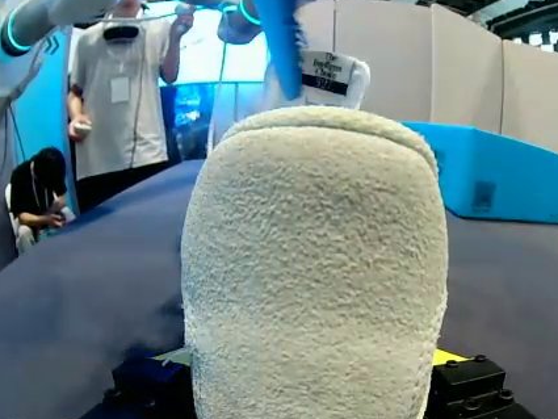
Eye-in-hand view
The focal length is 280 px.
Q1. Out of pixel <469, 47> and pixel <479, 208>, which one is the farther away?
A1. pixel <469, 47>

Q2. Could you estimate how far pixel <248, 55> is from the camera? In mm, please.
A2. ~1724 millimeters

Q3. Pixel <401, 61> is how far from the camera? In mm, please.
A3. ~1547 millimeters

